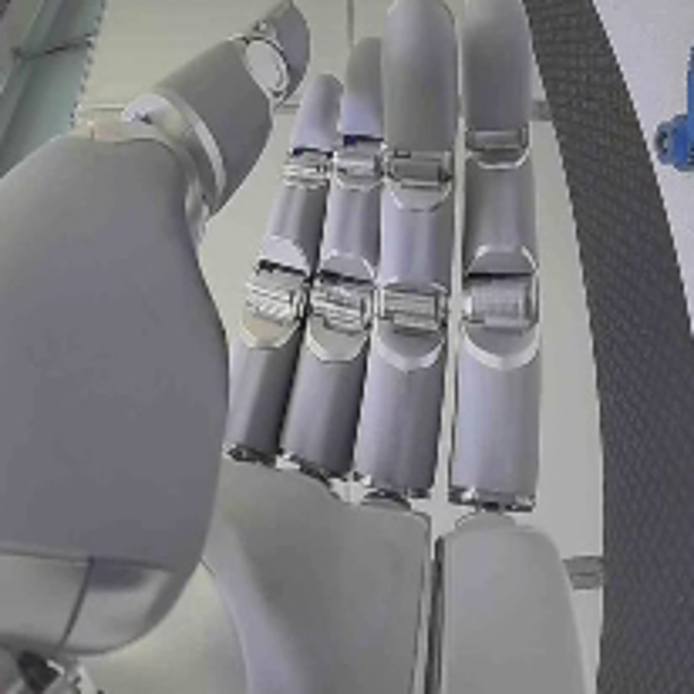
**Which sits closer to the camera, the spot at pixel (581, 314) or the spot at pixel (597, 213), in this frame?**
The spot at pixel (597, 213).

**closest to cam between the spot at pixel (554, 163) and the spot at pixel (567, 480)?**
The spot at pixel (567, 480).

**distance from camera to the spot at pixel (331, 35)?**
109.9 cm.

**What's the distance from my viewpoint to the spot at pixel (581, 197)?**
34.7 cm.

